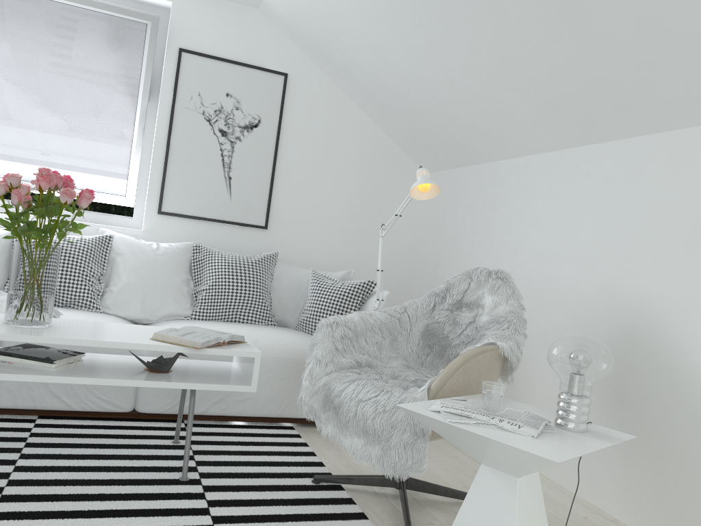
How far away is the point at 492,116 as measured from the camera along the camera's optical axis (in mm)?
3298

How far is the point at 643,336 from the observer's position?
2507mm

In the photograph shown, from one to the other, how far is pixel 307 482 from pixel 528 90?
2041mm

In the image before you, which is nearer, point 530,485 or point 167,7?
point 530,485

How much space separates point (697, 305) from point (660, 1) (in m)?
1.10

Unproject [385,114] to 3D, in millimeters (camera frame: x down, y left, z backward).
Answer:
(-1016, -237, -4160)

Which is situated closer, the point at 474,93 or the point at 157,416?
the point at 157,416

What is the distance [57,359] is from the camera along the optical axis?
87.3 inches

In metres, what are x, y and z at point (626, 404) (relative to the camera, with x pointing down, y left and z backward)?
(0.59, -1.16, -2.55)

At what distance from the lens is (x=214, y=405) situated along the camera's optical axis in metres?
3.03

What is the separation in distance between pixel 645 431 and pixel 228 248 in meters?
2.70

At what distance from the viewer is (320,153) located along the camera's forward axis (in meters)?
4.26

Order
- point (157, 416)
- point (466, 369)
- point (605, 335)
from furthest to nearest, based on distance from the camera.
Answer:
point (157, 416), point (605, 335), point (466, 369)

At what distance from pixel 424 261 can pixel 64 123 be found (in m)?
2.61

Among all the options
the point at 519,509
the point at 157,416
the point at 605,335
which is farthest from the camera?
the point at 157,416

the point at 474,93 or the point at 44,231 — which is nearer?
the point at 44,231

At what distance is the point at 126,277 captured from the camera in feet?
11.0

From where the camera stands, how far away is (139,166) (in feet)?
13.8

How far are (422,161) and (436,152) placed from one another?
0.29m

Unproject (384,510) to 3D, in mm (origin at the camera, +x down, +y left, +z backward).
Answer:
(935, -128, -2293)

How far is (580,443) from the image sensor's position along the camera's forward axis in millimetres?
1635

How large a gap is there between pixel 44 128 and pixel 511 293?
3.16m

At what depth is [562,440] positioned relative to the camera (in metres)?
1.65
